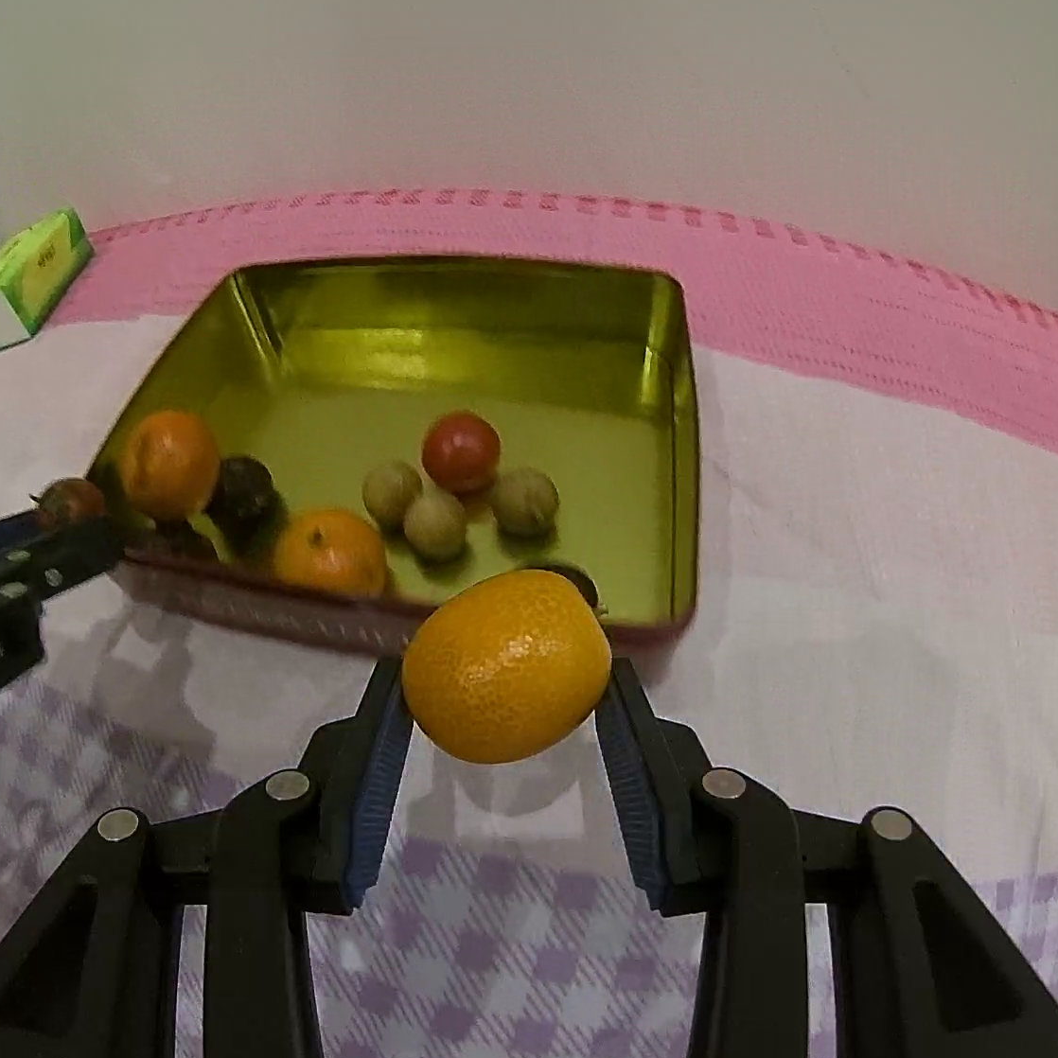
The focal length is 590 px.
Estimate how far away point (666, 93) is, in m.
0.295
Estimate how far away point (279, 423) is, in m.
0.268
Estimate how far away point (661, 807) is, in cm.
7.3
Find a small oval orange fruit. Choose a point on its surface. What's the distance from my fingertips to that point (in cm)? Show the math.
Where the fingertips would meet: at (506, 684), depth ≈ 12.9 cm
Small oval orange fruit: at (508, 666), depth ≈ 9.8 cm
Forward = object depth − fingertip depth = 9.8 − 12.9 = -3.1 cm
Right of the fingertips ≈ 0.0 cm
Down from the fingertips ≈ -1.2 cm
Distance = √(forward² + right² + down²) = √((-3.1)² + 0.0² + (-1.2)²) = 3.3 cm
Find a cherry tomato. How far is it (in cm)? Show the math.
Pixel: (461, 449)
Edges: (422, 453), (500, 453)
Apparent size = 500 − 422 = 78 px
True size ≈ 3.0 cm
Distance = focal length × true size / apparent size = 590 × 3.0 / 78 = 22.7 cm
